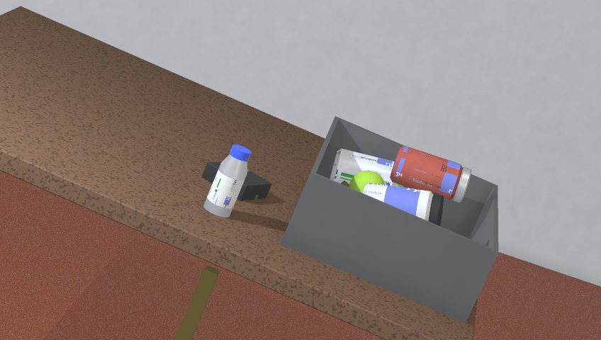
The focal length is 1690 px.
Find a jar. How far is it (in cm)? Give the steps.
Location: (430, 173)
Endpoints: (394, 162), (466, 186)
Apparent size = √((466 - 394)² + (186 - 162)²) = 76 px
True size ≈ 12.2 cm
Distance from the camera = focal length · true size / apparent size = 1690 · 12.2 / 76 = 271.3 cm
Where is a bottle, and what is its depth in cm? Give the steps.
Location: (228, 182)
Endpoints: (215, 214), (242, 147)
Apparent size = √((242 - 215)² + (214 - 147)²) = 72 px
True size ≈ 10.9 cm
Distance from the camera = focal length · true size / apparent size = 1690 · 10.9 / 72 = 255.8 cm
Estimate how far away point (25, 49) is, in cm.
295.6
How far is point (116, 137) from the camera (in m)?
2.694
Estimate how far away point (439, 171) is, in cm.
273.3
